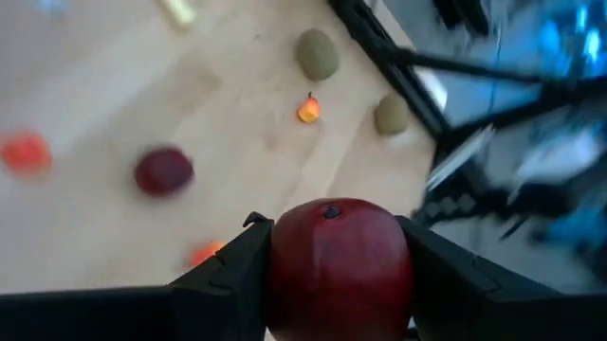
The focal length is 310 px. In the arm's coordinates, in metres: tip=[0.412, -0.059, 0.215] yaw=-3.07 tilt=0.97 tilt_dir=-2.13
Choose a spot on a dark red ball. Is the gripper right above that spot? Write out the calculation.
Dark red ball: at (339, 263)
Going straight down, the gripper lands at: (156, 267)
Offset right in the image ≈ -0.021 m (measured in the arm's xy plane; from this camera angle, the point appears right of the landing spot)
Offset up in the image ≈ -0.015 m
Image right, in the arm's axes = (cos(yaw), sin(yaw)) = (cos(-3.07), sin(-3.07)) = (-0.997, -0.072)
Image up, in the arm's axes = (-sin(yaw), cos(yaw)) = (0.072, -0.997)
Move = offset right × image right + offset up × image up = -0.021 × (-0.997, -0.072) + (-0.015) × (0.072, -0.997) = (0.020, 0.016) m
Goal = tip + move = (0.412, -0.059) + (0.020, 0.016) = (0.432, -0.043) m
Distance to move = √(0.020² + 0.016²) = 0.026 m
Lined up (within 0.02 m)? 0.026 ≥ 0.02, so no
